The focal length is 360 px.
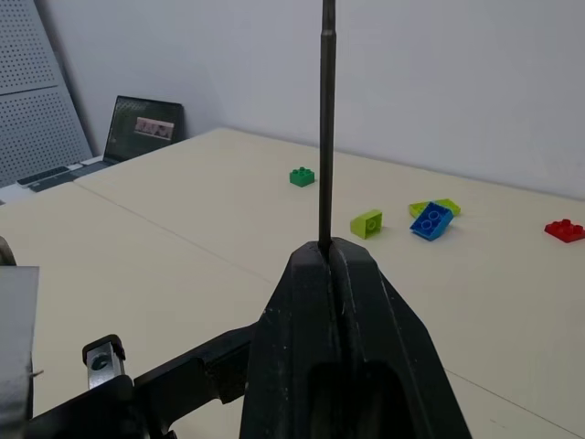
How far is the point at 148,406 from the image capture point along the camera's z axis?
0.421ft

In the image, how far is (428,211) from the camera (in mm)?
465

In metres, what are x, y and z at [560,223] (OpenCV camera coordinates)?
(0.344, 0.003, 0.441)

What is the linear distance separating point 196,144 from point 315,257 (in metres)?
0.80

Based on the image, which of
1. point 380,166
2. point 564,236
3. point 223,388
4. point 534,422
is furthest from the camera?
point 380,166

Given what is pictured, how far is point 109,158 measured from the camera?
4.143 feet

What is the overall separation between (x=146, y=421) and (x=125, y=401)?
0.02 metres

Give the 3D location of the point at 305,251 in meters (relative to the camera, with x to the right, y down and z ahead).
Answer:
(0.005, 0.007, 0.086)

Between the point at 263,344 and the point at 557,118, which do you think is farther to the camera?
the point at 557,118

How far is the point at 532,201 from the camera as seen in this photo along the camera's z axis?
20.31 inches

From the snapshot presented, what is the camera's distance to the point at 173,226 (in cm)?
52.2

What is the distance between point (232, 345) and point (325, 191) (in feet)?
0.24

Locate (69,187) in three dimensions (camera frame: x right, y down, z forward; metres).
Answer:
(-0.402, -0.062, 0.675)

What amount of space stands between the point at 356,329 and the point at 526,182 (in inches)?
23.91

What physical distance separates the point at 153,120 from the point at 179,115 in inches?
4.79

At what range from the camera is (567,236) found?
1.401 ft

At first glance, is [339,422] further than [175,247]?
No

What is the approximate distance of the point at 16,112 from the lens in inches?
53.66

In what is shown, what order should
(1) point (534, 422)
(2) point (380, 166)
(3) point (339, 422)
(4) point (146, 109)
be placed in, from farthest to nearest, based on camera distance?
1. (4) point (146, 109)
2. (2) point (380, 166)
3. (1) point (534, 422)
4. (3) point (339, 422)

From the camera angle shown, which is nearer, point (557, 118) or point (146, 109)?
point (557, 118)

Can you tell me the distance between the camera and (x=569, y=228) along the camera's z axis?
43.3 cm

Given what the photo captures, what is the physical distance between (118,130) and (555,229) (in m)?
1.25

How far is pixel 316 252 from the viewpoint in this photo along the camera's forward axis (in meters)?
0.09
